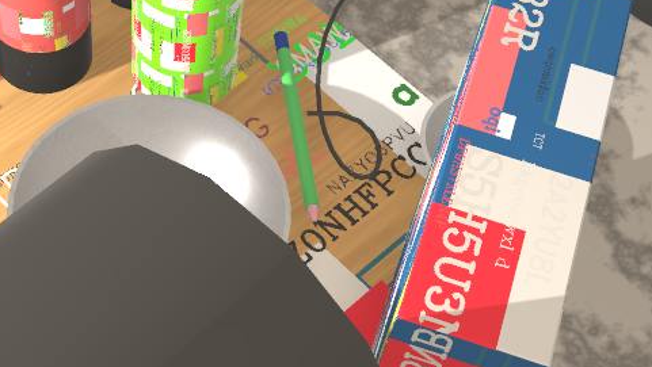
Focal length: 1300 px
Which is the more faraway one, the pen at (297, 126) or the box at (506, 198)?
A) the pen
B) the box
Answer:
A) the pen
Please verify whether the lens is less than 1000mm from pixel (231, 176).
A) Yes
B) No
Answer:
A) Yes
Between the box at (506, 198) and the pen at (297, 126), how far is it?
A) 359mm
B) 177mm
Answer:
A) 359mm
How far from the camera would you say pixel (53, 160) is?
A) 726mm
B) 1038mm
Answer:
A) 726mm
